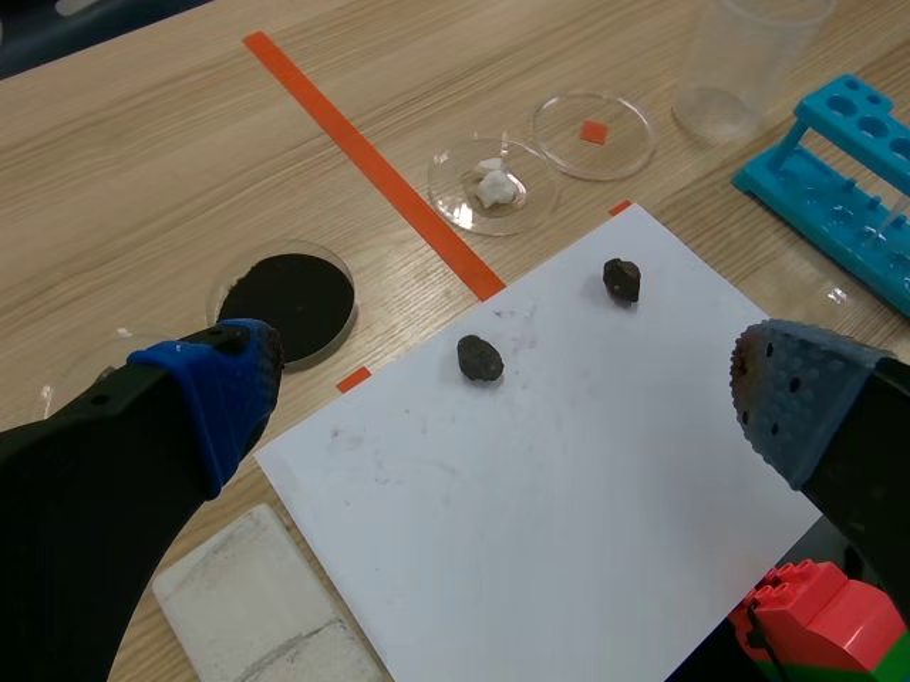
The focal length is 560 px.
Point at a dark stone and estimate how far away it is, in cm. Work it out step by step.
Pixel: (478, 358)
Edges: (458, 358), (501, 358)
Size in the image = 501 − 458 = 43 px
Physical size ≈ 2.4 cm
Distance = focal length × physical size ÷ size in the image = 560 × 2.4 ÷ 43 = 31.3 cm
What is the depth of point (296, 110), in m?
0.429
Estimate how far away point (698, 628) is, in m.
0.266
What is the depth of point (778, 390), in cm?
9.6
